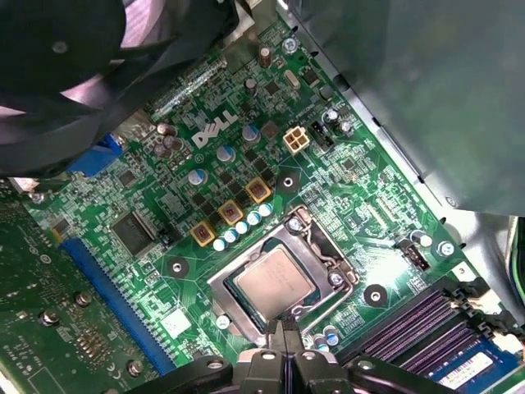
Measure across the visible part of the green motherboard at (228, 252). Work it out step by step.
Actual span ≈ 15.9 cm
Edge pixels: (141, 320), (375, 139)
Span in pixels = √((375 − 141)² + (320 − 139)²) = 296 px
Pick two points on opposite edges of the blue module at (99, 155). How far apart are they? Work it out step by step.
Actual span ≈ 2.3 cm
Edge pixels: (81, 171), (116, 142)
Span in pixels = √((116 − 81)² + (171 − 142)²) = 45 px
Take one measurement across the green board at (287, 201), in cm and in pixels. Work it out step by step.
Actual span ≈ 15.7 cm
Edge pixels: (140, 310), (375, 138)
Span in pixels = √((375 − 140)² + (310 − 138)²) = 291 px
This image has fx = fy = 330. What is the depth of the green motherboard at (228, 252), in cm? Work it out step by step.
Distance from the camera = focal length × actual span / span in pixels = 330 × 15.9 / 296 = 17.7 cm
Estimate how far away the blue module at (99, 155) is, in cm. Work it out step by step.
Distance from the camera = focal length × actual span / span in pixels = 330 × 2.3 / 45 = 16.9 cm
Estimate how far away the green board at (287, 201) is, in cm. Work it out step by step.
Distance from the camera = focal length × actual span / span in pixels = 330 × 15.7 / 291 = 17.8 cm
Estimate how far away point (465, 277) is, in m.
0.167
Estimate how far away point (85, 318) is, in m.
0.148
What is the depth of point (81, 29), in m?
0.077
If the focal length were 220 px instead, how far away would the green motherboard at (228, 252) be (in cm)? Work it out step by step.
Distance from the camera = focal length × actual span / span in pixels = 220 × 15.9 / 296 = 11.8 cm
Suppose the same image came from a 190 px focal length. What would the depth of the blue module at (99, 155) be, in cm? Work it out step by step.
Distance from the camera = focal length × actual span / span in pixels = 190 × 2.3 / 45 = 9.7 cm
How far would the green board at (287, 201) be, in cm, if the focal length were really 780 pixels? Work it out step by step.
Distance from the camera = focal length × actual span / span in pixels = 780 × 15.7 / 291 = 42.1 cm
